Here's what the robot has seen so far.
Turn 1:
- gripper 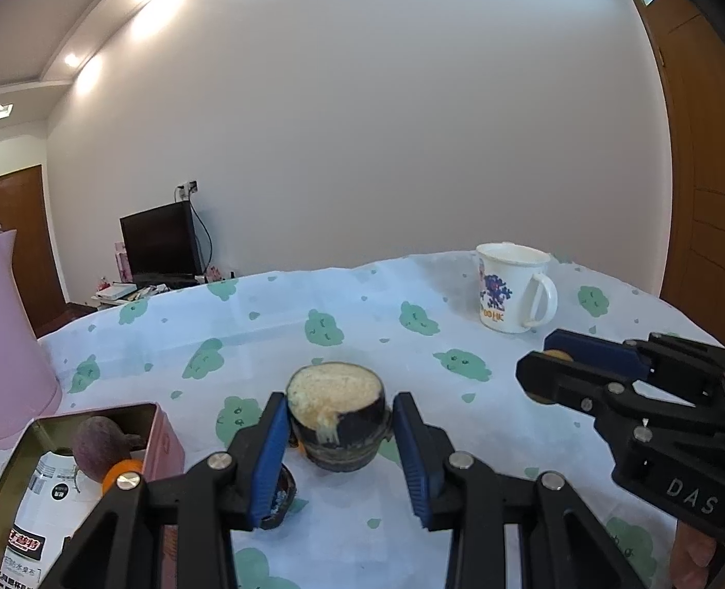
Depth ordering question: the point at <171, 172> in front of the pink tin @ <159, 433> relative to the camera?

No.

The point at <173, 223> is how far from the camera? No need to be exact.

It's 1.5 m away.

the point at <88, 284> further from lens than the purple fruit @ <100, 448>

Yes.

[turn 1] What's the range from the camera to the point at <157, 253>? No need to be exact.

Close to 1.7 m.

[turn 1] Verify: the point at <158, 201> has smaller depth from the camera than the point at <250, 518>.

No.

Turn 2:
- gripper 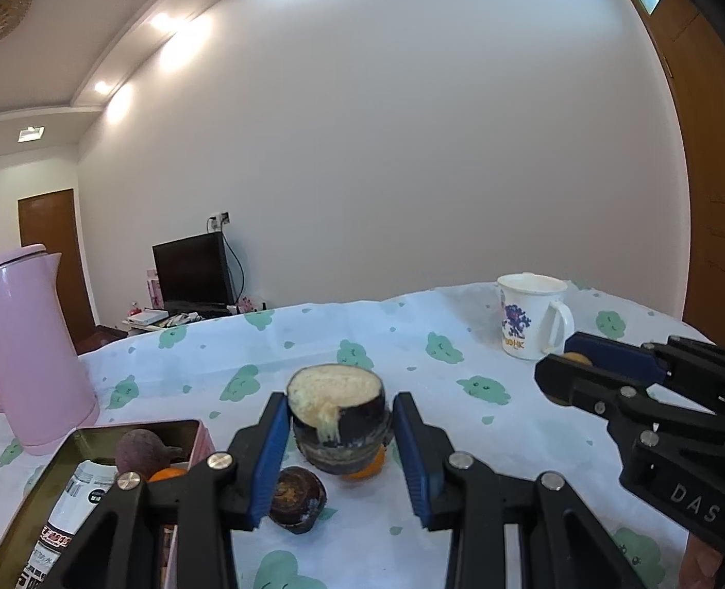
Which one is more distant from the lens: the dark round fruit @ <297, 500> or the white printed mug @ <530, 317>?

The white printed mug is farther.

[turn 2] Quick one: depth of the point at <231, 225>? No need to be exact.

Roughly 1.7 m.

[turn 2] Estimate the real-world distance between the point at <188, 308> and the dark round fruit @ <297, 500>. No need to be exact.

About 2.1 m apart.

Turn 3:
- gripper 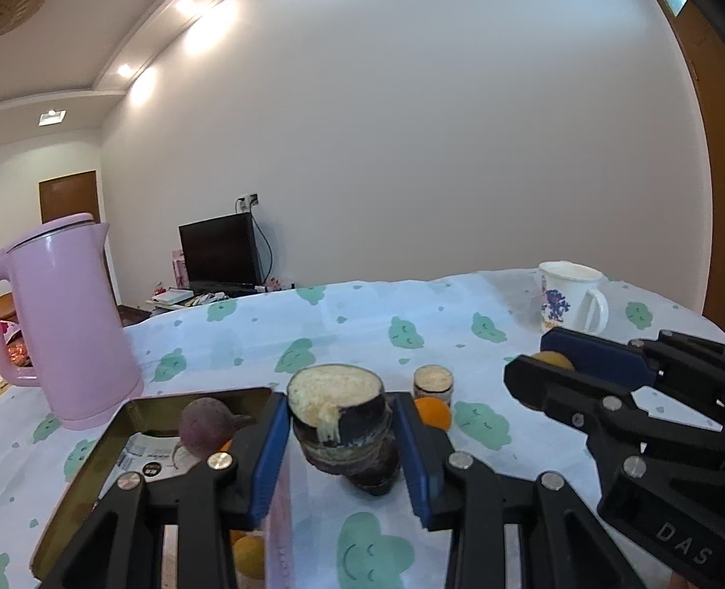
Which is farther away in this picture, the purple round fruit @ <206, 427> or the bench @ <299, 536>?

The purple round fruit is the farther one.

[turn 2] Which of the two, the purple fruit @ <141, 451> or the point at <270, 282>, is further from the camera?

The point at <270, 282>, I'd say.

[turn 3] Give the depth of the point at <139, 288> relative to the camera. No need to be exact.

The point at <139, 288> sits about 2.8 m away.

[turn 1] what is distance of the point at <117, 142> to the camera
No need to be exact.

Around 1.7 m.

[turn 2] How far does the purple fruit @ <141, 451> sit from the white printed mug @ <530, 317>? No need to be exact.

Best guess: 0.4 m.

